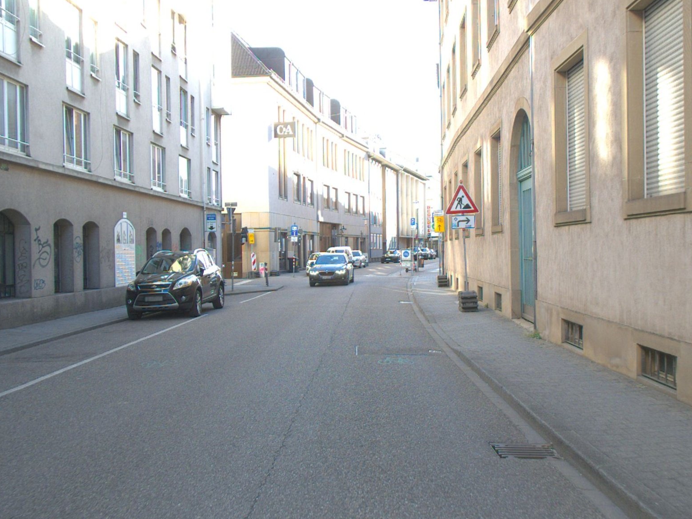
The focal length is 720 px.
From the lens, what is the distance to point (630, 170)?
809 centimetres

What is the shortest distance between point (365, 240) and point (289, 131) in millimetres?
33198

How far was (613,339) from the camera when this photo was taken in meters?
8.74

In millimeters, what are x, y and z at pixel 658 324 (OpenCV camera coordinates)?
(3238, 644, 7435)

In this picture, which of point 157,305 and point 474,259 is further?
point 474,259

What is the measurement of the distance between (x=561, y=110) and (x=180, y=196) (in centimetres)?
2005

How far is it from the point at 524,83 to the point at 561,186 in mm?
3335

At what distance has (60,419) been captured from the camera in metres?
7.00

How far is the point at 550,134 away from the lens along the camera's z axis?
11226 mm

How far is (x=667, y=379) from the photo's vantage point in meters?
7.38

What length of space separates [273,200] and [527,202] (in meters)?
34.7

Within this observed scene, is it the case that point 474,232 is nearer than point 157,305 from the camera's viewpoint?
No

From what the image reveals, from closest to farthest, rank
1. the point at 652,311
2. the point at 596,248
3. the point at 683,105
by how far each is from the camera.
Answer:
the point at 683,105, the point at 652,311, the point at 596,248

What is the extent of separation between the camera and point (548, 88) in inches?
444

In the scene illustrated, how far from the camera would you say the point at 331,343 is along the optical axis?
1218cm

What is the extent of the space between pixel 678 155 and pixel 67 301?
15.2 meters

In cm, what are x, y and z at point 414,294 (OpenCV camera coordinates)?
(246, 121, 2611)

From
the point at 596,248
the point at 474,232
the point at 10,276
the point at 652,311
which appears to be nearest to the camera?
the point at 652,311

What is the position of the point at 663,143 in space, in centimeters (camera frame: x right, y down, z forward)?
(340, -119, 768)

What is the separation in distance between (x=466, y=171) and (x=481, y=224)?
3.40 m

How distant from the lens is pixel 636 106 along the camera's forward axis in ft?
26.3

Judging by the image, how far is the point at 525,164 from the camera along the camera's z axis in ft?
47.8

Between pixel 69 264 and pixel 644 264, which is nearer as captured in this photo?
pixel 644 264
